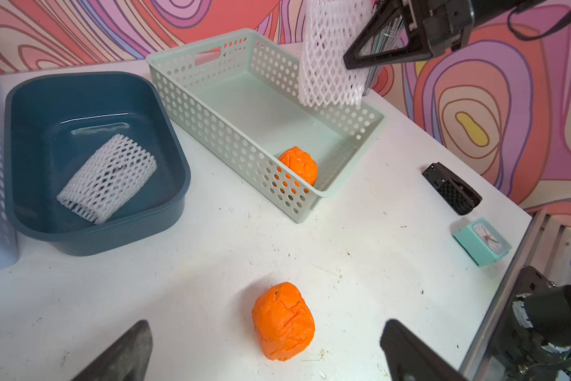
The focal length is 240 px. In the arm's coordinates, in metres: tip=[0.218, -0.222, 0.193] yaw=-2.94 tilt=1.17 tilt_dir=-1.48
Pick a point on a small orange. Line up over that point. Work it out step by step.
Small orange: at (280, 313)
Where the gripper would land: (221, 377)
Offset right in the picture ~ 0.047 m
Offset up in the picture ~ 0.045 m
Picture right, in the arm's axes = (cos(yaw), sin(yaw)) = (cos(-2.94), sin(-2.94)) = (-0.980, -0.200)
Picture up, in the arm's axes = (-sin(yaw), cos(yaw)) = (0.200, -0.980)
Move = offset right * picture right + offset up * picture up = 0.047 * (-0.980, -0.200) + 0.045 * (0.200, -0.980) = (-0.037, -0.053) m
Goal = tip + move = (0.218, -0.222) + (-0.037, -0.053) = (0.181, -0.275) m
Length of the move = sqrt((-0.037)**2 + (-0.053)**2) = 0.065 m
Lined up to begin with (within 0.02 m)? 0.065 >= 0.02, so no
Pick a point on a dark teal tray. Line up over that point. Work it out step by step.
Dark teal tray: at (66, 112)
Where the gripper would land: (221, 377)
Offset right in the picture ~ -0.258 m
Offset up in the picture ~ 0.289 m
Picture right, in the arm's axes = (cos(yaw), sin(yaw)) = (cos(-2.94), sin(-2.94)) = (-0.980, -0.200)
Picture up, in the arm's axes = (-sin(yaw), cos(yaw)) = (0.200, -0.980)
Move = offset right * picture right + offset up * picture up = -0.258 * (-0.980, -0.200) + 0.289 * (0.200, -0.980) = (0.311, -0.232) m
Goal = tip + move = (0.218, -0.222) + (0.311, -0.232) = (0.529, -0.454) m
Length of the move = sqrt(0.311**2 + (-0.232)**2) = 0.388 m
Lined up to begin with (within 0.02 m)? 0.388 >= 0.02, so no
